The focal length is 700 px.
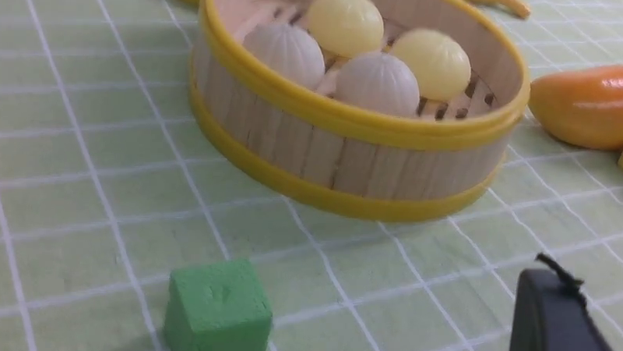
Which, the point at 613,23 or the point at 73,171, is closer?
the point at 73,171

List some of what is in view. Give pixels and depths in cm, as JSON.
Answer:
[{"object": "buns", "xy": [377, 81], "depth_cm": 40.7}, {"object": "basket", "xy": [339, 151], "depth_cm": 37.8}]

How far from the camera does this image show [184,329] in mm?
287

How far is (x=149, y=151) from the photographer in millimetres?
404

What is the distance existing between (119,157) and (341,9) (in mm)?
179

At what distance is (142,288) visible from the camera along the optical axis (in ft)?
1.082

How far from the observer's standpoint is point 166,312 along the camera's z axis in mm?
308

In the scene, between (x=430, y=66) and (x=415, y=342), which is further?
(x=430, y=66)

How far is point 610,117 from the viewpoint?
495mm

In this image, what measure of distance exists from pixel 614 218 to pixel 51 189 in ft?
1.135

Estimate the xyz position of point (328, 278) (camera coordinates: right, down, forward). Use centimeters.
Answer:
(0.9, 5.2, 36.2)

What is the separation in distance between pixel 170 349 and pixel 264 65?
0.556 ft

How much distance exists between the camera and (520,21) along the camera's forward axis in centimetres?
71.4

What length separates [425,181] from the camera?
393 millimetres

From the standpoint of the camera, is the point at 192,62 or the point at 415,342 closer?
the point at 415,342

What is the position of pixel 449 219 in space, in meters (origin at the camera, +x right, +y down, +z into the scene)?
(0.083, 0.026, 0.418)

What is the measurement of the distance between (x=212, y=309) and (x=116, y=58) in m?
0.238

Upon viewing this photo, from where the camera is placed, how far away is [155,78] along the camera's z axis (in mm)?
460
